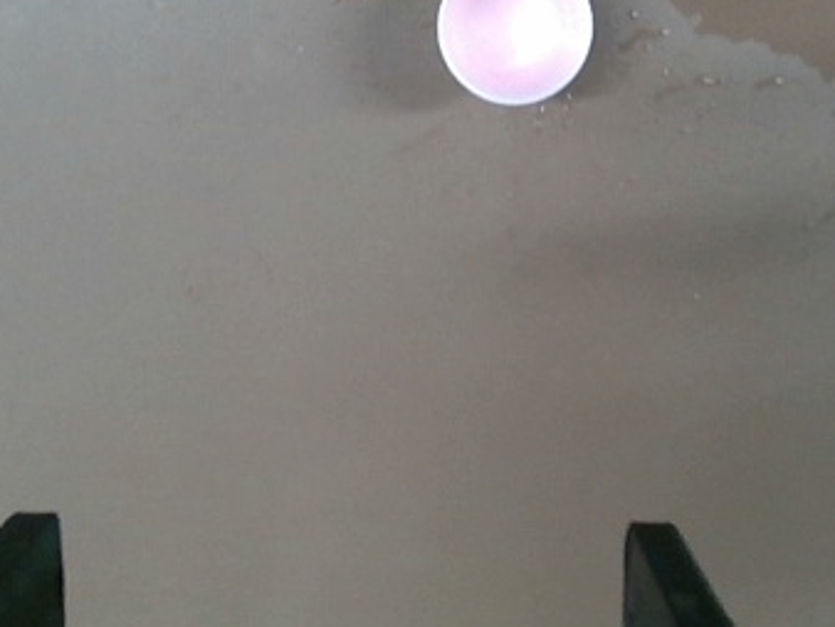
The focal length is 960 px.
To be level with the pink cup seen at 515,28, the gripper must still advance 34.7cm.
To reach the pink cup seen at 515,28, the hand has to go right.
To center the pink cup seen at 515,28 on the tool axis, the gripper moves 6.7cm to the right and 12.9cm up.
